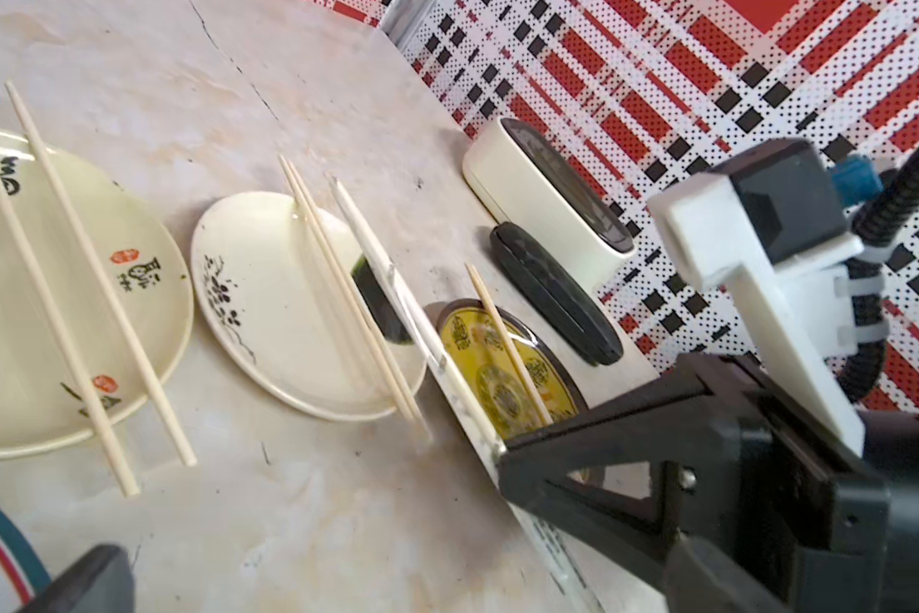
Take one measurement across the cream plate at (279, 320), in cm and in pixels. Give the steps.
True size ~ 13.4 cm
Edge pixels: (219, 201), (332, 419)
Size in the image = sqrt((332 - 219)**2 + (419 - 201)**2) = 246 px
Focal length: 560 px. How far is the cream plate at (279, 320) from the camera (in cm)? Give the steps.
Depth = focal length * true size / size in the image = 560 * 13.4 / 246 = 30.5 cm
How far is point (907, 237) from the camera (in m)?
0.543
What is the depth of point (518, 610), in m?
0.282
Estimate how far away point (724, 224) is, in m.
0.173
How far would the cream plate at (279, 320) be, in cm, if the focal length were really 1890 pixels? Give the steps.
Depth = focal length * true size / size in the image = 1890 * 13.4 / 246 = 103.0 cm
